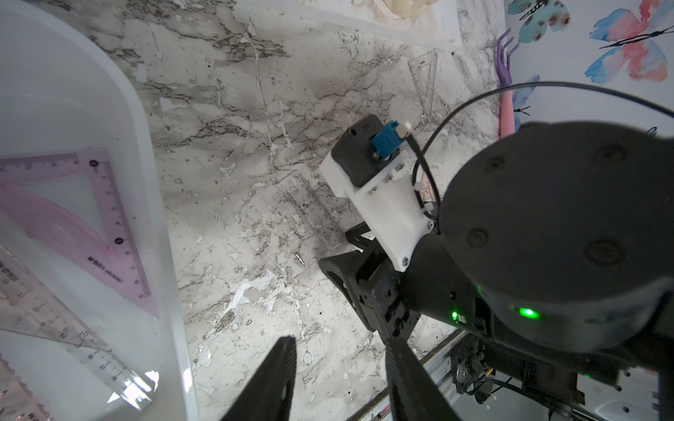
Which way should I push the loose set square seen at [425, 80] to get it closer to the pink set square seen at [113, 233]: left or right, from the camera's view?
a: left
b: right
a

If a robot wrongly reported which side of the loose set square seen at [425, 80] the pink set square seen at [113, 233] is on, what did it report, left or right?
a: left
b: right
b

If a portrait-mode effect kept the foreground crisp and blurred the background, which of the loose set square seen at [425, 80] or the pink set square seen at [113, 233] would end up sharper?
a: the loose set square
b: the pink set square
b

